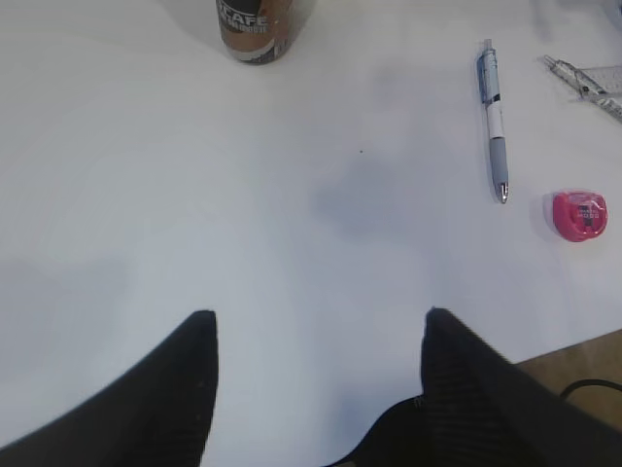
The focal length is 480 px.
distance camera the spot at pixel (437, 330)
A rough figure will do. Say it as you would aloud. One hundred seven millimetres.
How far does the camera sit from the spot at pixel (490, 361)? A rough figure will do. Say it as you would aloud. Ninety-two millimetres.
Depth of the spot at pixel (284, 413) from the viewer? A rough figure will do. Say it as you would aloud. Three hundred forty-three millimetres.
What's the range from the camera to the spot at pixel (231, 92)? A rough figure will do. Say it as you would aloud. Three hundred ninety-eight millimetres.
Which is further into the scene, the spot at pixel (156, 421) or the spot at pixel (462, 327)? The spot at pixel (462, 327).
